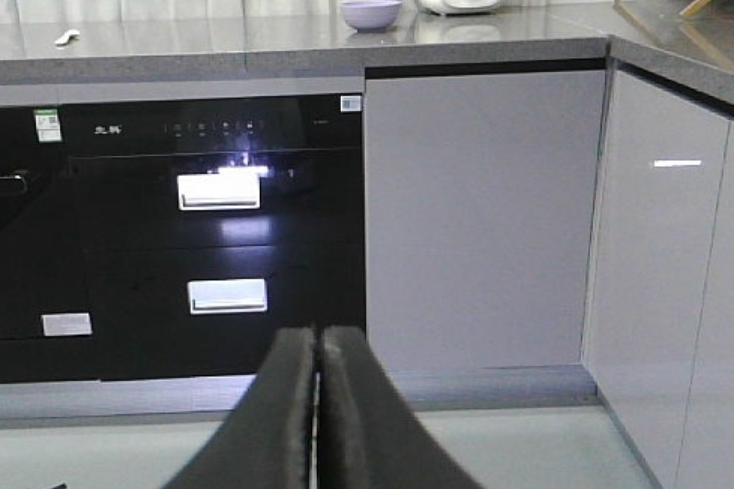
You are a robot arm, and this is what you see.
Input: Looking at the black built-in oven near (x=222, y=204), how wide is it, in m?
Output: around 0.58 meters
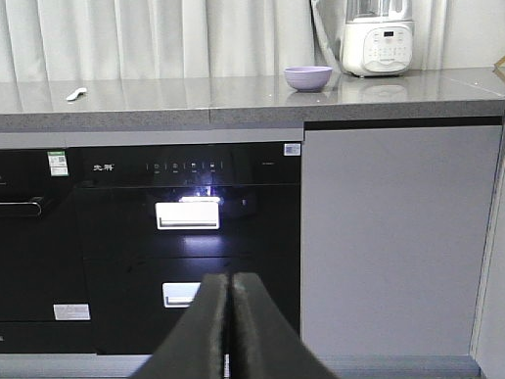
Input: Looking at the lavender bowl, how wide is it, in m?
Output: around 0.06 meters
